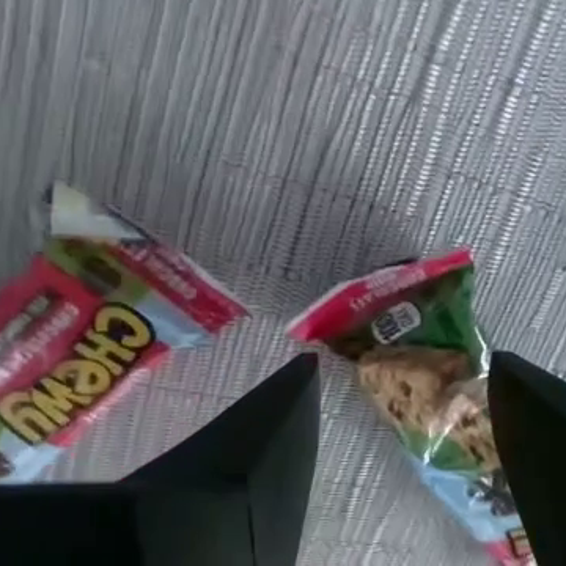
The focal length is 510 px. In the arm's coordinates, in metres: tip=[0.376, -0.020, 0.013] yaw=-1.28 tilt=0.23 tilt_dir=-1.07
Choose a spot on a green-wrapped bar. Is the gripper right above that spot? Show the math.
Green-wrapped bar: at (425, 378)
Going straight down, the gripper lands at: (393, 358)
Offset right in the image ≈ 0.008 m
Offset up in the image ≈ -0.005 m
Image right, in the arm's axes = (cos(yaw), sin(yaw)) = (cos(-1.28), sin(-1.28)) = (0.287, -0.958)
Image up, in the arm's axes = (-sin(yaw), cos(yaw)) = (0.958, 0.287)
Move = offset right · image right + offset up · image up = 0.008 · (0.287, -0.958) + (-0.005) · (0.958, 0.287) = (-0.002, -0.009) m
New position = tip + move = (0.376, -0.020) + (-0.002, -0.009) = (0.374, -0.029) m
Distance to move = √((-0.002)² + (-0.009)²) = 0.009 m
Lined up (within 0.02 m)? 0.009 < 0.02, so yes
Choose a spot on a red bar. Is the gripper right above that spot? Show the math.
Red bar: at (51, 378)
Going straight down, the gripper lands at: (393, 358)
Offset right in the image ≈ -0.069 m
Offset up in the image ≈ 0.003 m
Image right, in the arm's axes = (cos(yaw), sin(yaw)) = (cos(-1.28), sin(-1.28)) = (0.287, -0.958)
Image up, in the arm's axes = (-sin(yaw), cos(yaw)) = (0.958, 0.287)
Move = offset right · image right + offset up · image up = -0.069 · (0.287, -0.958) + 0.003 · (0.958, 0.287) = (-0.017, 0.067) m
New position = tip + move = (0.376, -0.020) + (-0.017, 0.067) = (0.359, 0.047) m
Distance to move = √((-0.017)² + 0.067²) = 0.069 m
Lined up (within 0.02 m)? 0.069 ≥ 0.02, so no
